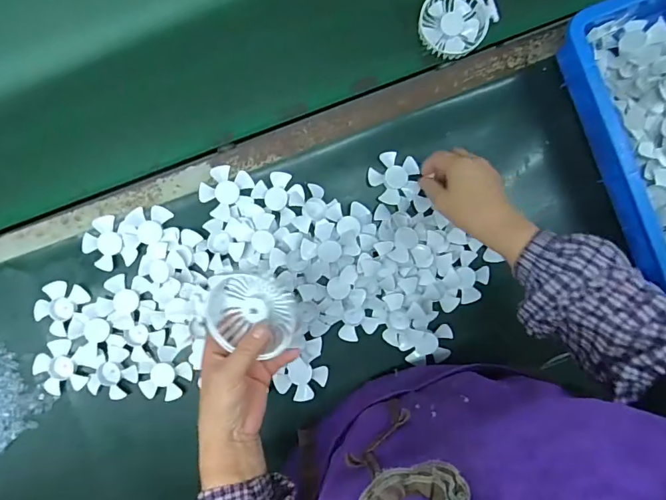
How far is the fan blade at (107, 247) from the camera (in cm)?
60.7
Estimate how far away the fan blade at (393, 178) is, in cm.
62.3
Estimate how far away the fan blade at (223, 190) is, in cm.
60.9
